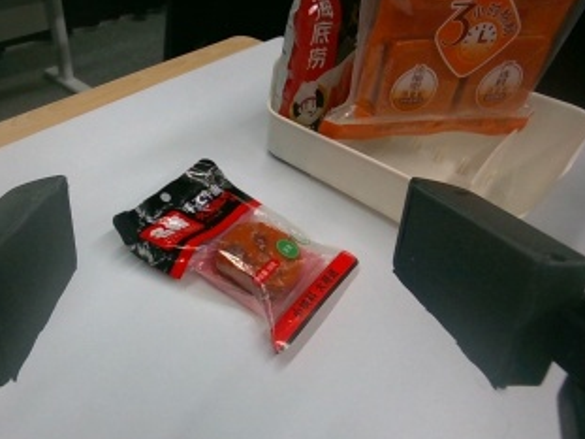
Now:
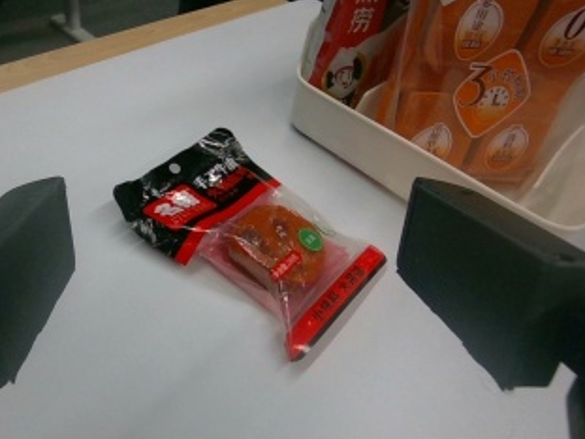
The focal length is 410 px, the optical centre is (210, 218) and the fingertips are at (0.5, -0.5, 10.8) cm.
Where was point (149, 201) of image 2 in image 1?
[144, 227]
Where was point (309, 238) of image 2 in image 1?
[286, 247]
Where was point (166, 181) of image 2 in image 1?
[158, 209]
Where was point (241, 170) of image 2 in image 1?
[225, 194]
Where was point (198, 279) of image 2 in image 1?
[191, 291]
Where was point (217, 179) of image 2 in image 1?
[204, 204]
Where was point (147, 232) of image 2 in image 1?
[145, 254]
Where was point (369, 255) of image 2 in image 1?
[342, 259]
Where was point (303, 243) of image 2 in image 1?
[281, 252]
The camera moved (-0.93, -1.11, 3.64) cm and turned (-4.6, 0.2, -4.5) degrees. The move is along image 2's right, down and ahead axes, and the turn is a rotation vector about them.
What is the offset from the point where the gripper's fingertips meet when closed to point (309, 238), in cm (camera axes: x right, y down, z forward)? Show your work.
In image 1: (286, 247)
Lens distortion: small
With the camera's turn undone = (286, 247) rotated by (4.6, -0.2, 4.5) degrees = (283, 220)
Shift in x = 283 - 309 = -26 px
Pixels from centre = 283 - 210 = 73 px
Depth = (focal length * move right - pixels from centre * move ahead) / shift = (410 * (-0.93) - 73 * 3.64) / (-26) = (-381.3 - 265.72) / (-26) = -647.02 / (-26) = 24.9 cm
Right of the camera = (x - centre x) * depth / focal length = (309 - 210) * 24.9 / 410 = 6.0 cm
Down from the camera = (y - centre y) * depth / focal length = (238 - 218) * 24.9 / 410 = 1.2 cm
Offset = (right, down, depth) - fingertips = (6.0, 1.2, 24.9) - (0.5, -0.5, 10.8) = (5.5, 1.7, 14.1) cm
Between the fingers? no
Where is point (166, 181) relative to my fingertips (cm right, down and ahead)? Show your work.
In image 1: (158, 209)
Lens distortion: small
With the camera's turn undone = (158, 209) rotated by (4.6, -0.2, 4.5) degrees = (158, 172)
Shift in y = 172 - 181 = -9 px, too small to triangulate
Depth by eye ~ 28.1 cm
Right of the camera = (x - centre x) * depth / focal length = (166 - 210) * 28.1 / 410 = -3.0 cm
Down from the camera = (y - centre y) * depth / focal length = (181 - 218) * 28.1 / 410 = -2.5 cm
Offset = (right, down, depth) - fingertips = (-3.0, -2.5, 28.1) - (0.5, -0.5, 10.8) = (-3.5, -2.0, 17.3) cm
Between the fingers? no
